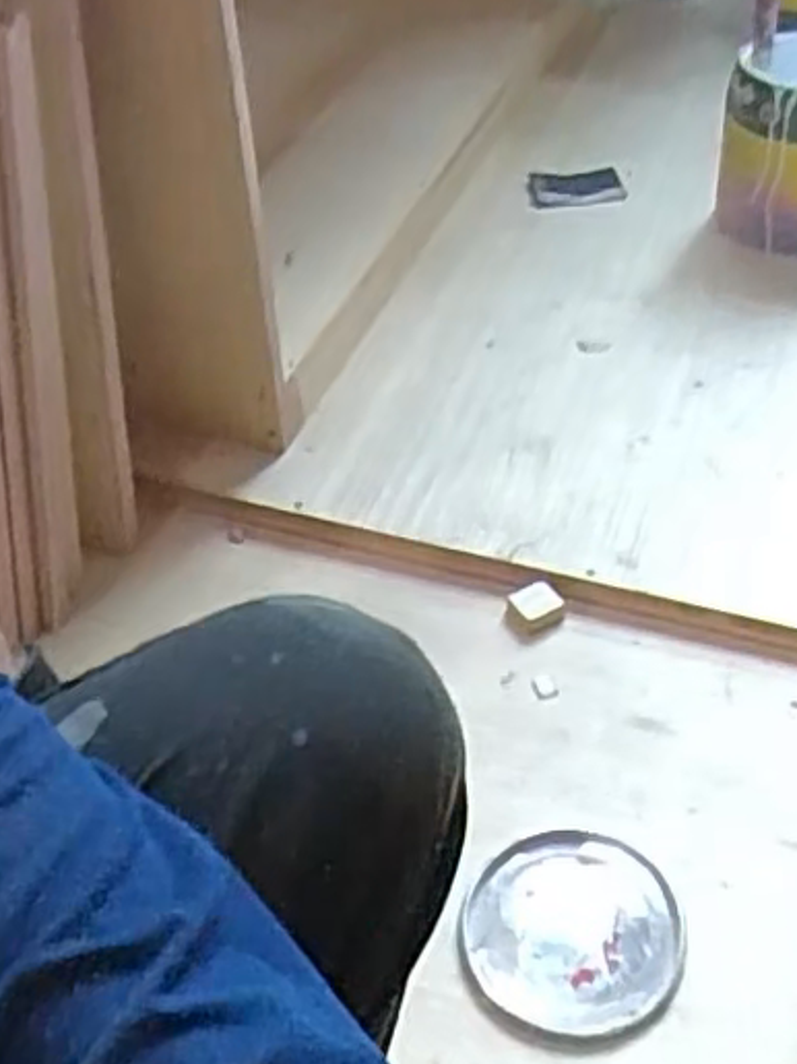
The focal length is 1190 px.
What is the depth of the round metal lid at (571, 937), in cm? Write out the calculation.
Opposite edges: (456, 937), (686, 937)
Physical span ≈ 15.7 cm
Span in the image = 686 − 456 = 230 px
Depth = focal length × physical span ÷ span in the image = 1190 × 15.7 ÷ 230 = 81.2 cm
